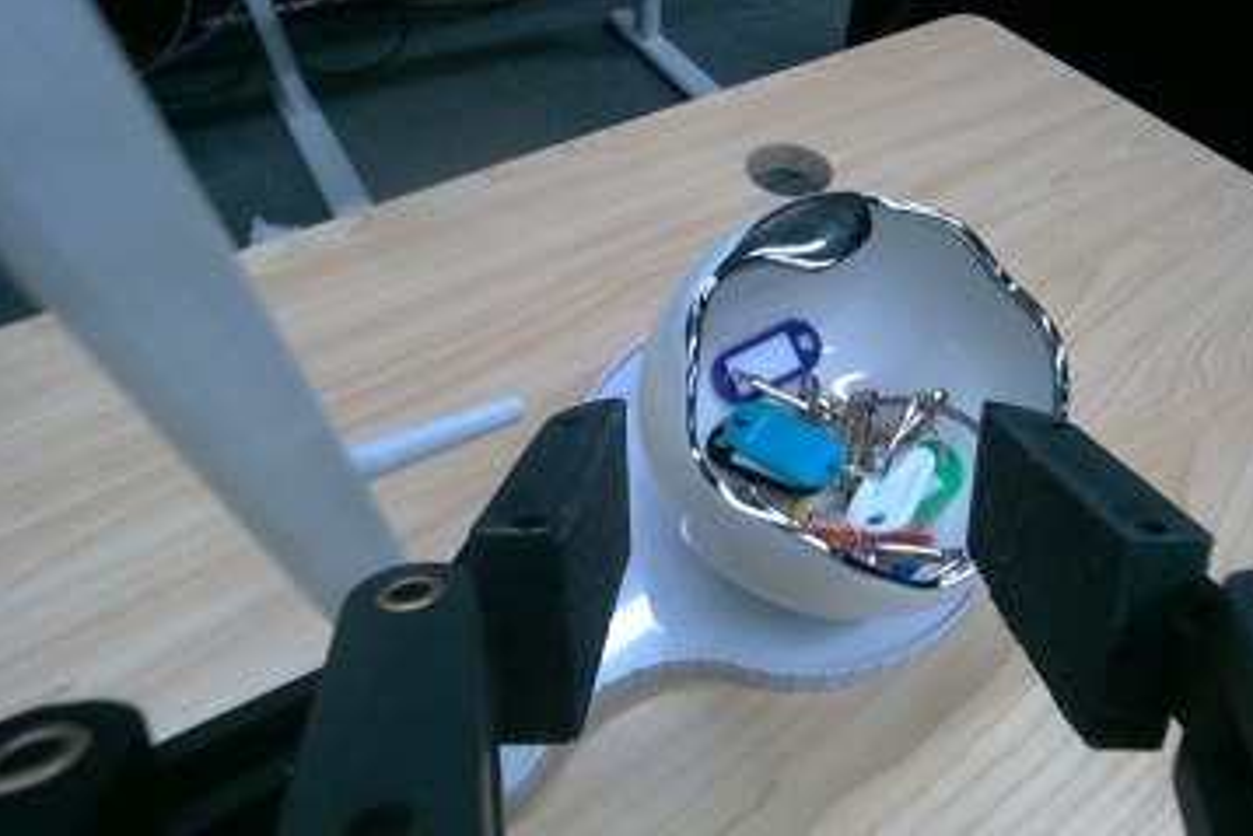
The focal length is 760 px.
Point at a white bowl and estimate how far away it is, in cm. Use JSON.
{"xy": [925, 323], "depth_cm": 27.7}
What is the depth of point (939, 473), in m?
0.267
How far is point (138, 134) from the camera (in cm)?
7.8
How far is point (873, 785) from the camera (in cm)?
24.2
